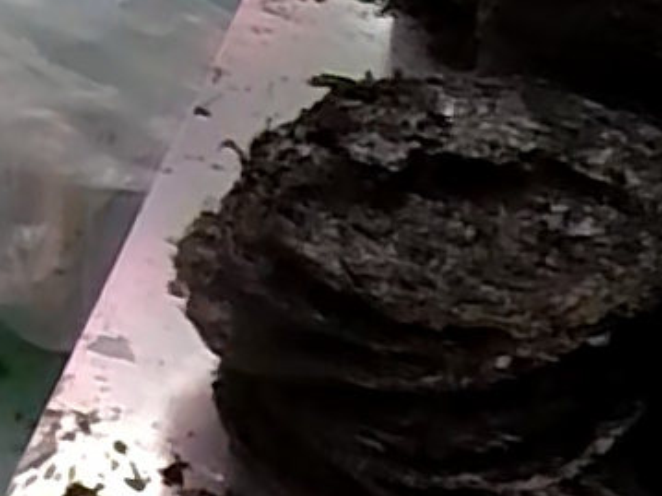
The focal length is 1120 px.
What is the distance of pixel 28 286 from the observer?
4.882 feet

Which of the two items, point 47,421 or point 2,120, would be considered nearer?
point 47,421

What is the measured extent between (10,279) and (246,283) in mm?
1093

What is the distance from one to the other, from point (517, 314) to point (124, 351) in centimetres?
26.9

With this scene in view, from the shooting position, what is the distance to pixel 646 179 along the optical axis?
1.593 ft

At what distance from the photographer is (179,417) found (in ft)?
1.906

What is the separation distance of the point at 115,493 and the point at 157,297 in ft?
0.461

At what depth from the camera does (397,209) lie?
1.560 ft

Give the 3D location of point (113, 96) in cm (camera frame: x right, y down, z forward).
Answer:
(-27.3, -18.9, 139.8)

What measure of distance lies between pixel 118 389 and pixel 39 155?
33.12 inches

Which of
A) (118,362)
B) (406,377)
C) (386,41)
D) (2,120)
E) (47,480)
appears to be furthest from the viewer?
(2,120)

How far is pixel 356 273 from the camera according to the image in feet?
1.460

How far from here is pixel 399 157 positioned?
48.4 cm

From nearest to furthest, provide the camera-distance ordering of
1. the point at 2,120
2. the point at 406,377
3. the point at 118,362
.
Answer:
the point at 406,377
the point at 118,362
the point at 2,120

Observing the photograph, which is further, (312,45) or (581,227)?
(312,45)

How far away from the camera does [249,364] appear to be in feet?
1.596

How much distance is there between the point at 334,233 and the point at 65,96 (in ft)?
3.188

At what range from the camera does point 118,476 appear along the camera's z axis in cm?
55.0

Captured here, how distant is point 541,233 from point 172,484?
0.729 feet

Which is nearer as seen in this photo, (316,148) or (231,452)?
(316,148)

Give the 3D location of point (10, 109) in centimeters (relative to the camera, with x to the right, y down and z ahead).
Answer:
(-38.8, -16.6, 134.8)

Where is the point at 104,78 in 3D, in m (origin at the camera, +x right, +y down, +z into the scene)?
(-0.288, -0.215, 1.419)

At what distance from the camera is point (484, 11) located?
68.6cm
